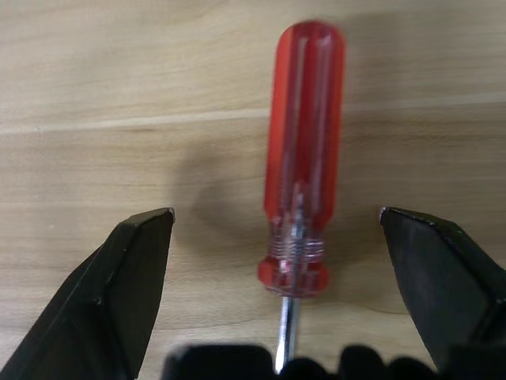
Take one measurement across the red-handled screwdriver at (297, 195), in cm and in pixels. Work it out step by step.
True span ≈ 2.2 cm
Opposite edges: (265, 193), (333, 199)
Span in pixels = sqrt((333 - 265)^2 + (199 - 193)^2) = 68 px
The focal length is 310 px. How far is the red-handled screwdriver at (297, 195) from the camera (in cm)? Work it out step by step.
Distance from the camera = focal length * true span / span in pixels = 310 * 2.2 / 68 = 10.0 cm
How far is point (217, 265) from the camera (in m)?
0.111
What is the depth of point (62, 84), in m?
0.127
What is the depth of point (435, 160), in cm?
10.4
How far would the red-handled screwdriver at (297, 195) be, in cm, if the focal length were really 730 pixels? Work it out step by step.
Distance from the camera = focal length * true span / span in pixels = 730 * 2.2 / 68 = 23.6 cm
